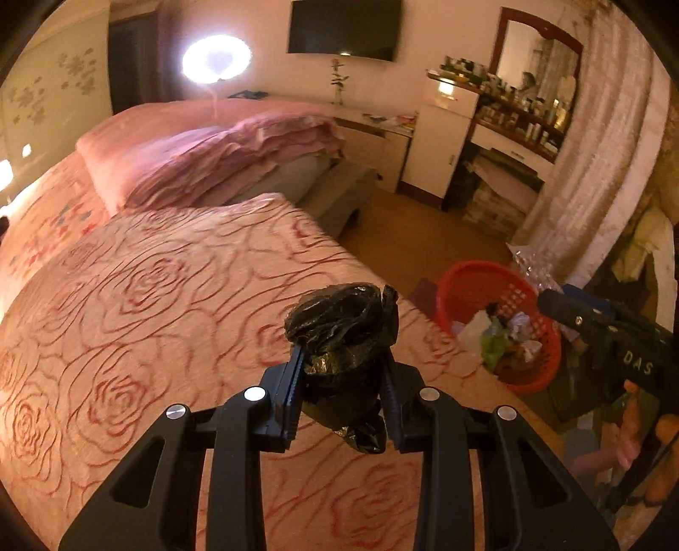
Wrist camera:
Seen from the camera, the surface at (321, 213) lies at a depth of 87.5cm.
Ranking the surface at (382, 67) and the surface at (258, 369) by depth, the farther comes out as the surface at (382, 67).
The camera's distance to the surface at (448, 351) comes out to 19.5cm.
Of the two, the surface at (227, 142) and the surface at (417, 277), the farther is the surface at (417, 277).
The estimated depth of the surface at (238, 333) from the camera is 18.5cm.
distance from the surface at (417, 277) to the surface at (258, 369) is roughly 100.6cm
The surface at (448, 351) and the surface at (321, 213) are 75.5cm apart.
